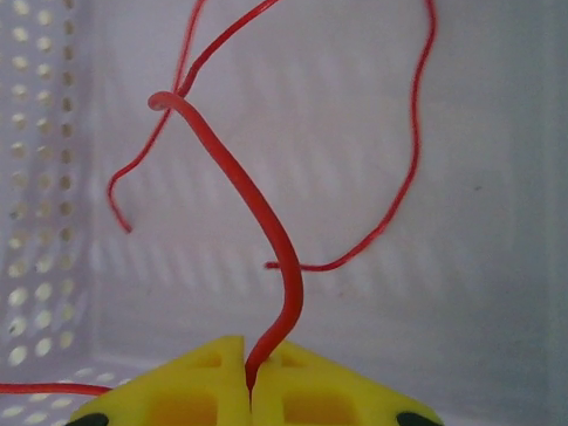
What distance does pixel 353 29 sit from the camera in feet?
0.69

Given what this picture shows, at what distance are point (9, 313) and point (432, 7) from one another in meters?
0.24

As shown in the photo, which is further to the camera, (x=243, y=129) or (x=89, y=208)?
(x=89, y=208)

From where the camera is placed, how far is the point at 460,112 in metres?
0.20

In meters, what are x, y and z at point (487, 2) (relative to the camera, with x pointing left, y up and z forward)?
(-0.083, 0.086, 0.190)

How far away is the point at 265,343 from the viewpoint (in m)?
0.08

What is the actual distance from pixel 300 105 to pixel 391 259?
83mm

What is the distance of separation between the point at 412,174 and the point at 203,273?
0.12 meters

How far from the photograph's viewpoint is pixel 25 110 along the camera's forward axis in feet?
0.73

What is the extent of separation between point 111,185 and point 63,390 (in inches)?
4.39

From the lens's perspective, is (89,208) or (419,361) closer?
(419,361)

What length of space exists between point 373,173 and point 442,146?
0.101ft

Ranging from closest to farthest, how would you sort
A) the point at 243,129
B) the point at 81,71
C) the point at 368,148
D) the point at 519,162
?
the point at 519,162, the point at 368,148, the point at 243,129, the point at 81,71

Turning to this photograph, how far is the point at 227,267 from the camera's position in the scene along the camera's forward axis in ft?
0.78

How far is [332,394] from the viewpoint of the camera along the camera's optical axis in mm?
74

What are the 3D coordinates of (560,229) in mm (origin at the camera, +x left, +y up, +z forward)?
(-104, -6, 183)

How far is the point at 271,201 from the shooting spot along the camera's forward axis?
0.23 metres

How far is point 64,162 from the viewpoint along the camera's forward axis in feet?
0.81

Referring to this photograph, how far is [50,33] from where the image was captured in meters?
0.24

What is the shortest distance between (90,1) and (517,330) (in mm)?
278

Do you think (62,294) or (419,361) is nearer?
(419,361)

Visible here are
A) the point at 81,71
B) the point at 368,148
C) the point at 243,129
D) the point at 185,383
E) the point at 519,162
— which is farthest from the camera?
the point at 81,71

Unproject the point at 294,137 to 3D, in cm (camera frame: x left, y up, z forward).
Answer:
(-0.5, 3.7, 22.2)
